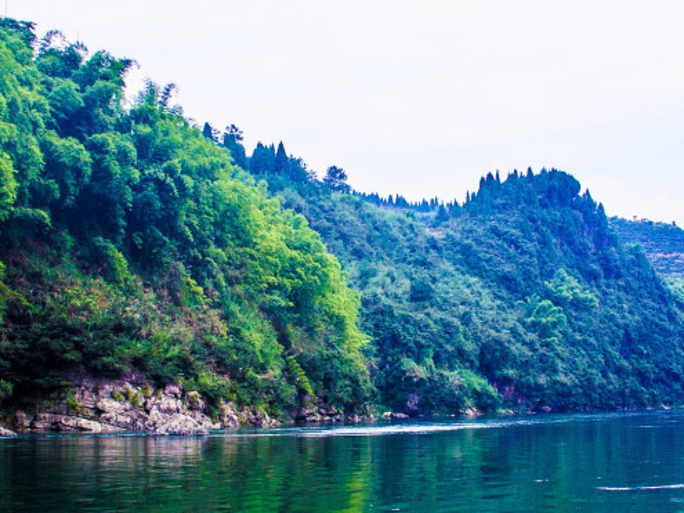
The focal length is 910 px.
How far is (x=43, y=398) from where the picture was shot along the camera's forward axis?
41031mm

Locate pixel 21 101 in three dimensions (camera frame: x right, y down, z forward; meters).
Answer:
(-16.19, -7.79, 46.52)

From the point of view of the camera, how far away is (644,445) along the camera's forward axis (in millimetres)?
22371

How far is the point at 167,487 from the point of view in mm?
13087

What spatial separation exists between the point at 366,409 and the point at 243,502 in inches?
2426

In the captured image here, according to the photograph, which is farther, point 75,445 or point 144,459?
point 75,445

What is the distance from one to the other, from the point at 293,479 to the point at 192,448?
1087 cm

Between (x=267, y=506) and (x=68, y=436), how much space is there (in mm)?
25744

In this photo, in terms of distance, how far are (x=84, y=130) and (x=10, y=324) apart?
630 inches

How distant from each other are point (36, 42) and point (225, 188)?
50.9 ft

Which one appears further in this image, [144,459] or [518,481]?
[144,459]

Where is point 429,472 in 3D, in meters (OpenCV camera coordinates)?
(1.53, 3.80, 15.82)

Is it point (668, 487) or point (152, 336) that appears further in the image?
point (152, 336)

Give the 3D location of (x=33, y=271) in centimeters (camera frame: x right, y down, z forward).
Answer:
(-1588, 81, 4710)

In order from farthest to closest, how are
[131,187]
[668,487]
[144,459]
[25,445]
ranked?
[131,187]
[25,445]
[144,459]
[668,487]

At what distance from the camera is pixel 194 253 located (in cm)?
6010

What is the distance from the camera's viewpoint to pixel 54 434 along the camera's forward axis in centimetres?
3608

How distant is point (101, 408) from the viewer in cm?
4137

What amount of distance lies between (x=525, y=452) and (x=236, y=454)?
682 cm

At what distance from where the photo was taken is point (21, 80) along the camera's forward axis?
51.1 metres

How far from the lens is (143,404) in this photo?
142ft

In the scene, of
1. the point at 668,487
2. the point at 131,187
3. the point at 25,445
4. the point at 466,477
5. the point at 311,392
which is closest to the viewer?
the point at 668,487

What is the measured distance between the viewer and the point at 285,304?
6744cm
